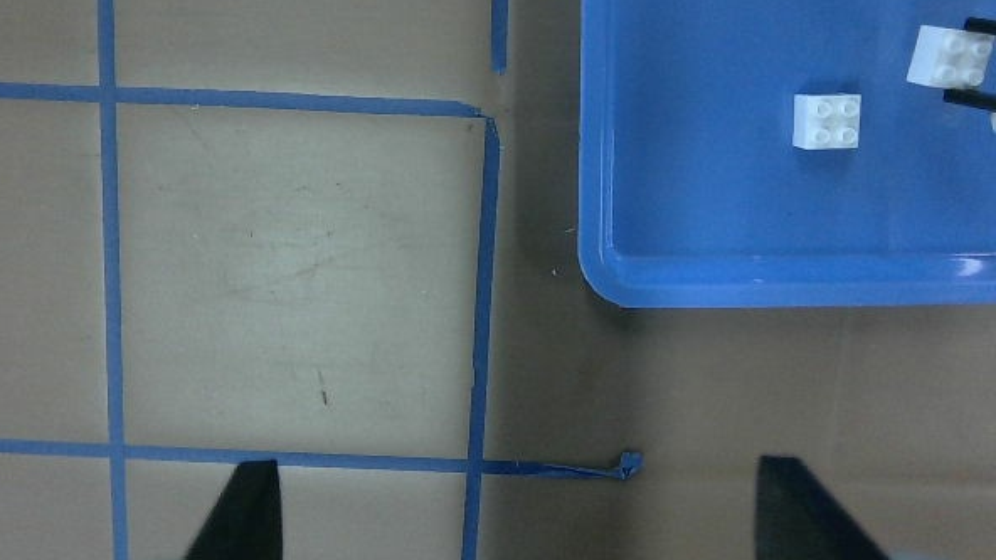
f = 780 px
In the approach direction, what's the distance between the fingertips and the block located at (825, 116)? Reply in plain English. Along where the gripper points, the separation between its tips and the block located at (825, 116) is 31.4 cm.
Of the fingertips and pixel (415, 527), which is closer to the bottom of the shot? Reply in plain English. Pixel (415, 527) is closer to the bottom edge than the fingertips.
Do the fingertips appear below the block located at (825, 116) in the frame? Yes.
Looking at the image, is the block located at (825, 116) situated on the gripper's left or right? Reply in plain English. To line up with the block located at (825, 116), the gripper must shift right.
